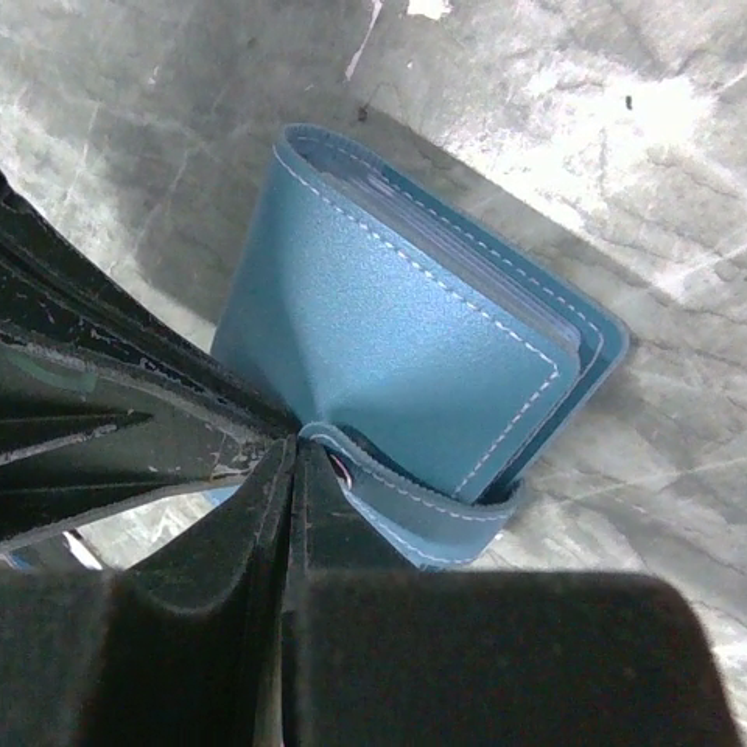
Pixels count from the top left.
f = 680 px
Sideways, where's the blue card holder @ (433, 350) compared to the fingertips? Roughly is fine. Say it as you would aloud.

right by twenty-six millimetres

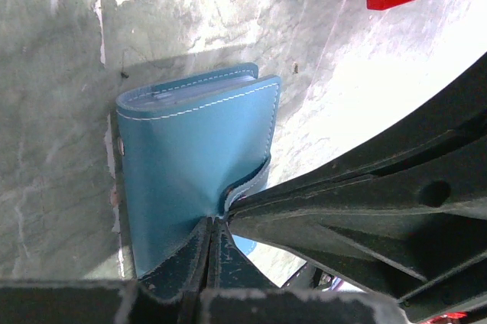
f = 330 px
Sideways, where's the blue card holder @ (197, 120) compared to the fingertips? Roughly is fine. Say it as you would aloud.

left by four millimetres

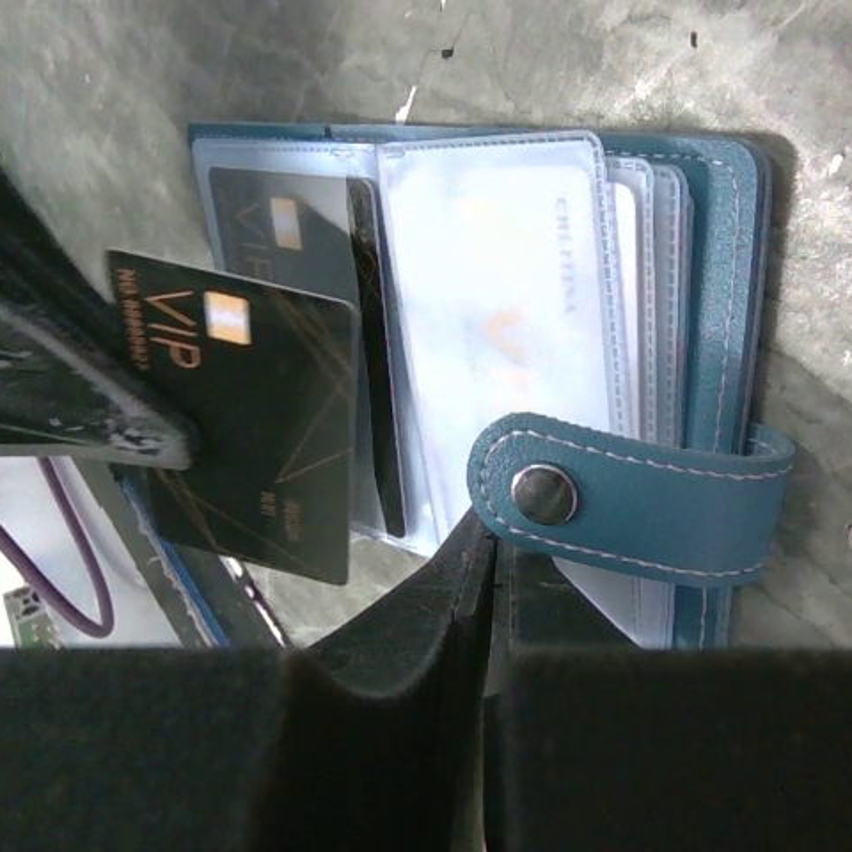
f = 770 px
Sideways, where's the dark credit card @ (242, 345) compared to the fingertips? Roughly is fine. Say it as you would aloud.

left by fifty-six millimetres

